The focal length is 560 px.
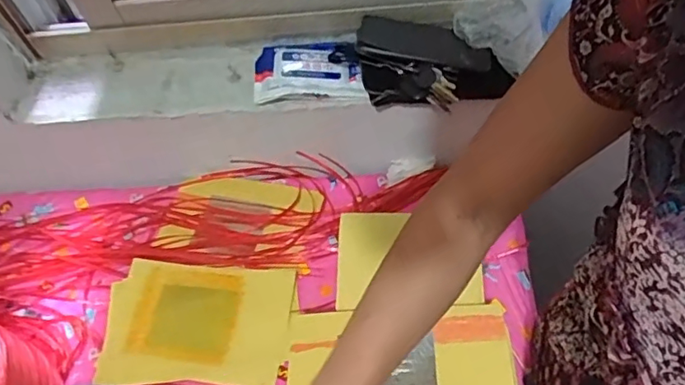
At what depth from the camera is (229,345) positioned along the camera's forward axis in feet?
2.301

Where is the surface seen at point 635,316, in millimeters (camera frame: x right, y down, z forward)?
(164, 70, 309)

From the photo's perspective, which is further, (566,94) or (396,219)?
(396,219)

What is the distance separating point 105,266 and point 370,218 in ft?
1.327

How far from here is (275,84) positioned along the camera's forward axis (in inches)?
29.03

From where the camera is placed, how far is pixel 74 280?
0.800 meters

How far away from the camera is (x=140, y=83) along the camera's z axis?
2.681 feet

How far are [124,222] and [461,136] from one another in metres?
0.509

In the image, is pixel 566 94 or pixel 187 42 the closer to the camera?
pixel 566 94

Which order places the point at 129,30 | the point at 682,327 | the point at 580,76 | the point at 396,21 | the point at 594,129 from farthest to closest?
the point at 129,30 → the point at 396,21 → the point at 594,129 → the point at 580,76 → the point at 682,327

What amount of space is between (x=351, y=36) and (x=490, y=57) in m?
0.186

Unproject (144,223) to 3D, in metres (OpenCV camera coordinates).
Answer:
(-0.293, 0.047, 0.843)

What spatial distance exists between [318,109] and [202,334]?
324 millimetres

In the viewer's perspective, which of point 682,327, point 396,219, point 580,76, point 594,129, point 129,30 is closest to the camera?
point 682,327

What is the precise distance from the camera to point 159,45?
0.826m

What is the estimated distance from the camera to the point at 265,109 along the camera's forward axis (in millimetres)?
756

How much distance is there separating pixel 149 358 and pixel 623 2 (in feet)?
2.122

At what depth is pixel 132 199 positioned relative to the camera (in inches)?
34.41

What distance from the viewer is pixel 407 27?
0.748m

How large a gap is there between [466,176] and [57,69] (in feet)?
2.403

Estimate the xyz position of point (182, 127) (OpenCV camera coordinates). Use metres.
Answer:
(-0.218, -0.087, 0.783)

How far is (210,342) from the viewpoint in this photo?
0.706 meters

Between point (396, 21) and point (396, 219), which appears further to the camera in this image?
point (396, 21)
